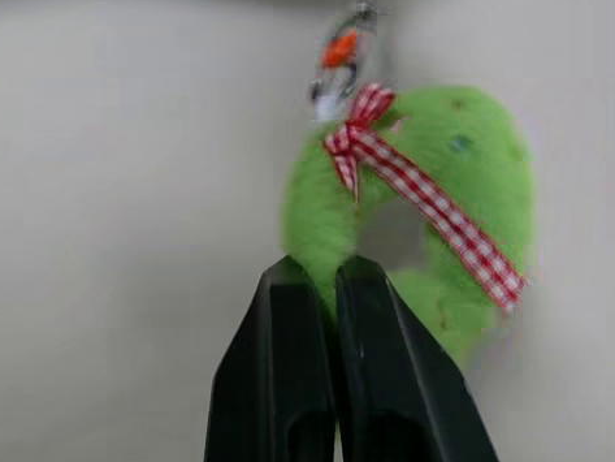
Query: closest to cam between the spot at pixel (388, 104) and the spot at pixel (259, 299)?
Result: the spot at pixel (259, 299)
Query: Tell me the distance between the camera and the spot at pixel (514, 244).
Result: approx. 10.3 cm
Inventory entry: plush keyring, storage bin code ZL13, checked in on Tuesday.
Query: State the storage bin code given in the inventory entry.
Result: The storage bin code is ZL13.
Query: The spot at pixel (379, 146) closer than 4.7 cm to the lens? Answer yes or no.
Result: no
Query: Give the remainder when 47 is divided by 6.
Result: The remainder when 47 is divided by 6 is 5.
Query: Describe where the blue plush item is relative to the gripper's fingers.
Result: The plush item is green, not blue, and it is at the tips of the gripper's fingers.
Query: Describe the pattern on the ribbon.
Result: The ribbon has a checked gingham pattern.
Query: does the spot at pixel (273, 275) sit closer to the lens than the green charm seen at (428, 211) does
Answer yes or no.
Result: yes
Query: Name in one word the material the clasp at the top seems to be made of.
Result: Metal
